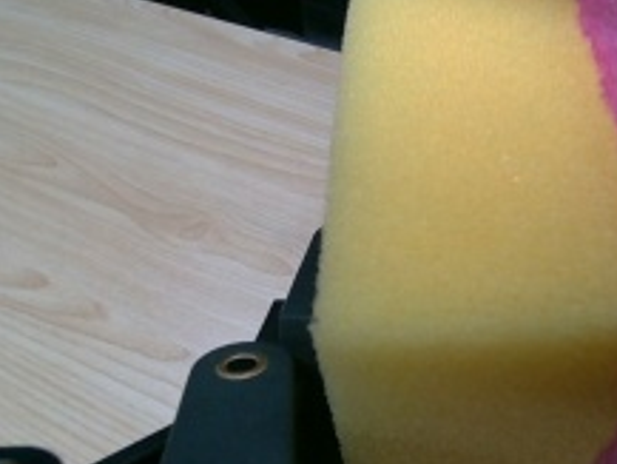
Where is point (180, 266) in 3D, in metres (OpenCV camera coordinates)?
(-0.058, 0.016, 0.302)

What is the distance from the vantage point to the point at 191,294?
0.288 meters

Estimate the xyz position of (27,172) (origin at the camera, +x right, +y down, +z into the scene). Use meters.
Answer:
(-0.151, -0.032, 0.368)

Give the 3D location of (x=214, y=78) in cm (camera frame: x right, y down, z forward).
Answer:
(-5.9, -10.0, 42.1)

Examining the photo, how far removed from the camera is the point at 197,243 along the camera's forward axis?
31.1 centimetres

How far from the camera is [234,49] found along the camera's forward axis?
44.5 centimetres

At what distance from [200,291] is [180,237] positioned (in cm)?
3.9

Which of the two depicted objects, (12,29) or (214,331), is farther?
(12,29)

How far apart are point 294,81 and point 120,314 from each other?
0.195 meters

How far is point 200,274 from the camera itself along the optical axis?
29.6 cm

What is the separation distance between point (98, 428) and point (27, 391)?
0.037 m

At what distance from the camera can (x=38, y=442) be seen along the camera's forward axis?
24.5 centimetres

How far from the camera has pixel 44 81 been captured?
439mm

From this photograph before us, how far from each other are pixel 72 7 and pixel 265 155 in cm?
25.8

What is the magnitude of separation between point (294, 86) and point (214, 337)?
195 millimetres

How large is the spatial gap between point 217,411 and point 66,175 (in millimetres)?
322

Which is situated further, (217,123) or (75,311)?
(217,123)

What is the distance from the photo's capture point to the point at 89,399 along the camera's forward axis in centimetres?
25.6

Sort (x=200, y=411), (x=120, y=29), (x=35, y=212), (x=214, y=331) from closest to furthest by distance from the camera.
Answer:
1. (x=200, y=411)
2. (x=214, y=331)
3. (x=35, y=212)
4. (x=120, y=29)

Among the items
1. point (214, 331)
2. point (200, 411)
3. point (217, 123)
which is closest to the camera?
point (200, 411)

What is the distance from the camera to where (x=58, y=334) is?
0.924 feet

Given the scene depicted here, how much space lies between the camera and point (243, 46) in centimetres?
44.6

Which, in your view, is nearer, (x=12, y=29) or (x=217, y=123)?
(x=217, y=123)
